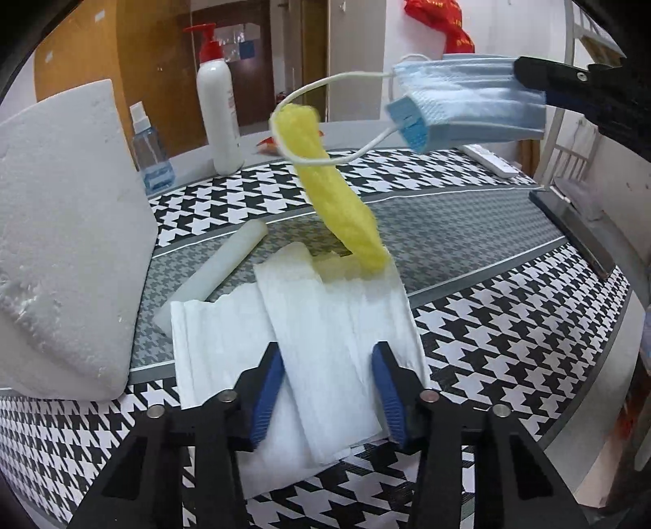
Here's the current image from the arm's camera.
What's the straight distance from the white foam rod at (216, 269) over to the white masks at (322, 338) in mm?
89
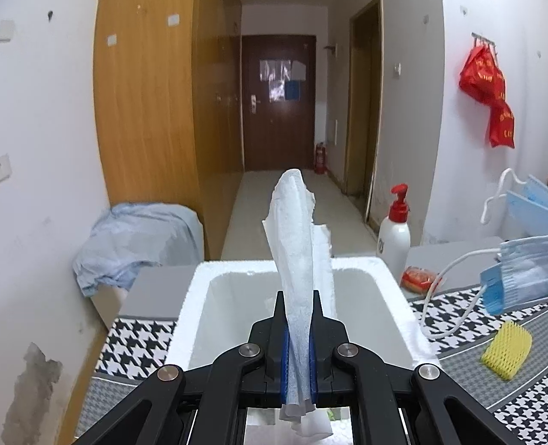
What's the straight distance from the blue cloth at (141, 240) over to the red-capped pump bottle at (394, 232) in mm?
1067
